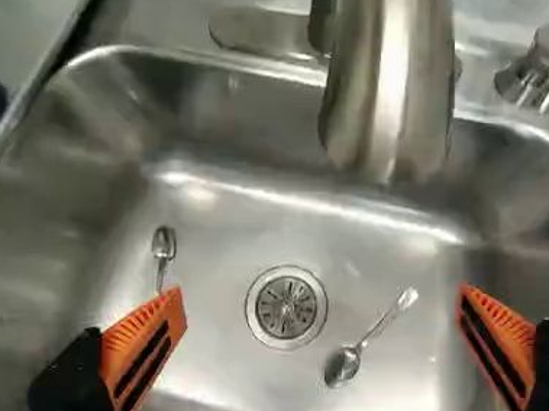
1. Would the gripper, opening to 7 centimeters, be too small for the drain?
yep
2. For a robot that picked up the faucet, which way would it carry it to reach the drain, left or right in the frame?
left
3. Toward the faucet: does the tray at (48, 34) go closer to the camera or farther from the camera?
closer
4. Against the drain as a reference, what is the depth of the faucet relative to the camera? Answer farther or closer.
closer
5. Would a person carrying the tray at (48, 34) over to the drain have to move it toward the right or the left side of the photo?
right
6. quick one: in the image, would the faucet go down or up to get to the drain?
down
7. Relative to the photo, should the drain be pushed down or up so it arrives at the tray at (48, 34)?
up
